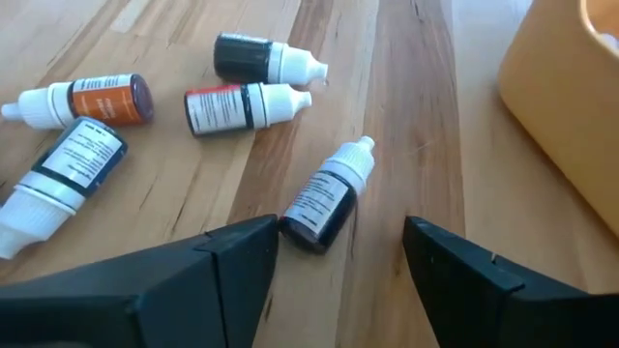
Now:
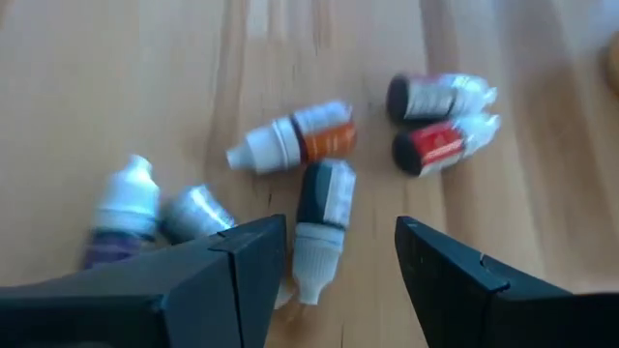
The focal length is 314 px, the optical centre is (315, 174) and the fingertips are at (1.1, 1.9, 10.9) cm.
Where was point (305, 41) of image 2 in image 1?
[162, 36]
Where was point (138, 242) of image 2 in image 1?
out of view
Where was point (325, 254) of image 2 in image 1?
[25, 201]
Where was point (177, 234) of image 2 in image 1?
out of view
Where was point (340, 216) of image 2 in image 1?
[63, 166]
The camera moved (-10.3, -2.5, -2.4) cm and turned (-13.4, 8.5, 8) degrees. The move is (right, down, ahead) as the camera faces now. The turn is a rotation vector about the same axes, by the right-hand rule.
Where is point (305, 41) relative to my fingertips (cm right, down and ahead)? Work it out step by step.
Match in image 1: (162, 36)
Lens distortion: small
Without the rotation = (162, 36) rotated by (13.4, -8.5, -8) degrees = (41, -51)
Parallax in x = 41 - 305 = -264 px
Pixels from centre = 41 - 315 = -274 px
Depth = (focal length · move right - pixels from centre · move ahead) / parallax = (314 · (-10.3) - (-274) · (-2.4)) / (-264) = (-3234.2 - 657.6) / (-264) = -3891.8 / (-264) = 14.7 cm
Right of the camera = (x - centre x) · depth / focal length = (305 - 315) · 14.7 / 314 = -0.5 cm
Down from the camera = (y - centre y) · depth / focal length = (41 - 174) · 14.7 / 314 = -6.2 cm
From the fingertips = (right, down, depth) - fingertips = (-0.5, -6.2, 14.7) - (1.1, 1.9, 10.9) = (-1.6, -8.1, 3.8) cm
If I closed now, would that point be between the fingertips? no
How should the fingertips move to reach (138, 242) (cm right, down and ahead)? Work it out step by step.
Match in image 1: out of view, so can't triangulate
Estimated depth ≈ 9.6 cm
Right of the camera = (x - centre x) · depth / focal length = (138 - 315) · 9.6 / 314 = -5.4 cm
Down from the camera = (y - centre y) · depth / focal length = (242 - 174) · 9.6 / 314 = 2.1 cm
From the fingertips = (right, down, depth) - fingertips = (-5.4, 2.1, 9.6) - (1.1, 1.9, 10.9) = (-6.5, 0.2, -1.3) cm
If I closed now, would that point be between the fingertips? no
